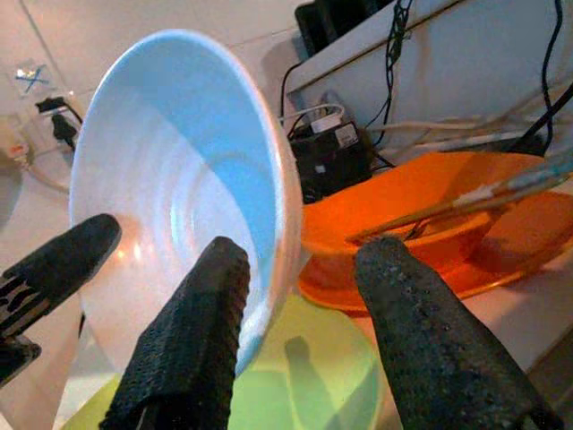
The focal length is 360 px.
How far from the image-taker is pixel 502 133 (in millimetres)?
435

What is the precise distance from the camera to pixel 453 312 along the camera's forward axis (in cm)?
6.6

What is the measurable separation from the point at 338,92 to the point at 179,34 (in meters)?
0.579

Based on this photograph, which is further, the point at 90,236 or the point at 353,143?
the point at 353,143

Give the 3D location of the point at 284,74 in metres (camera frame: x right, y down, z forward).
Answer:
(0.002, -0.294, 0.786)

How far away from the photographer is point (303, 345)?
0.259m

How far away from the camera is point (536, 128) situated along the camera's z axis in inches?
13.31

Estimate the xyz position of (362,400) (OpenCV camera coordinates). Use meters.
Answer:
(0.042, 0.100, 0.191)

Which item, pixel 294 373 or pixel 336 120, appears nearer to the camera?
pixel 294 373

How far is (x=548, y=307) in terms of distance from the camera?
21.8 cm

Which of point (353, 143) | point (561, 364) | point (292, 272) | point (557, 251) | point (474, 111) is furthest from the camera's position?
point (353, 143)

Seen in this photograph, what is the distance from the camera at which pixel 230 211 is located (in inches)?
7.31

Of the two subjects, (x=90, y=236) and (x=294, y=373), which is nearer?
(x=90, y=236)

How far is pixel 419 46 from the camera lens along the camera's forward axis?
479 mm

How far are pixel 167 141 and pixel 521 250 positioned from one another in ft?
0.809

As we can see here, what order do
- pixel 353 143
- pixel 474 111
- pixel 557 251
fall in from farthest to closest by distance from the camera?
1. pixel 353 143
2. pixel 474 111
3. pixel 557 251

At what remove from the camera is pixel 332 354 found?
9.29 inches

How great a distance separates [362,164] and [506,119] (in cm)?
21.9

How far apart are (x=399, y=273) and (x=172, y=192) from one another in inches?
6.16

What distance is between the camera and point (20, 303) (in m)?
0.177

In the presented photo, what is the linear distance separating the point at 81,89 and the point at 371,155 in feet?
1.718

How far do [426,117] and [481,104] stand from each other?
9.5 centimetres

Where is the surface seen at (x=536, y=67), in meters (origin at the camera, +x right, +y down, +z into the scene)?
(0.262, -0.148, 0.373)
